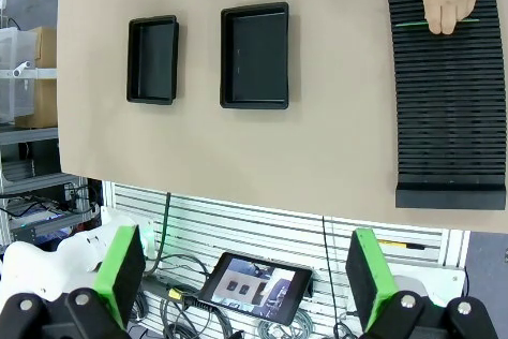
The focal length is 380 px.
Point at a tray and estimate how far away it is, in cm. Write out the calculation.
Location: (253, 30)
Edges: (222, 55), (287, 55)
Apparent size = 287 − 222 = 65 px
True size ≈ 12.6 cm
Depth = focal length × true size ÷ apparent size = 380 × 12.6 ÷ 65 = 73.7 cm
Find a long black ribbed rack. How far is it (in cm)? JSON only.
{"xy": [448, 75], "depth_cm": 52.7}
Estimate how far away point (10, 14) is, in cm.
280.0
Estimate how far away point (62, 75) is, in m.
1.037
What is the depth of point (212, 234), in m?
0.979
